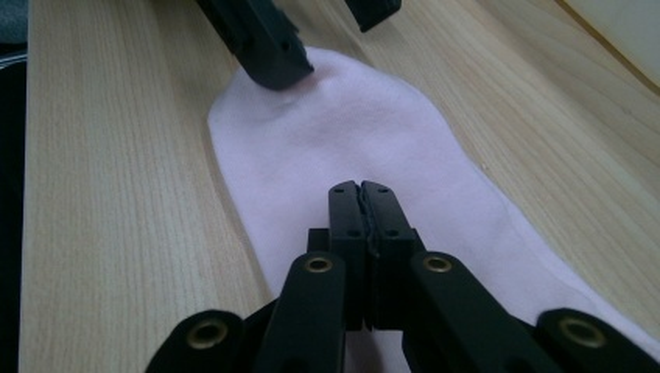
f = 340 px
Work out how far point x=224, y=193 is from the camera's viewpoint. (Unit: cm) Approx. 12.1 centimetres
how far away is point x=123, y=221 from the camera in this shot
(Unit: cm) Approx. 11.5 centimetres
I'd like to know the distance between point x=553, y=224 and point x=603, y=261. (Unit: cm) Approx. 1.8 centimetres
Point x=251, y=134 closer than 5 centimetres to the lens? No
Distance of point x=277, y=204 from camera < 6.4 centimetres? No
Distance of point x=603, y=261 from the lens? (Unit: cm) Approx. 11.2 centimetres
Tell me the distance from the viewpoint to point x=145, y=184. (Unit: cm) Approx. 12.2 centimetres
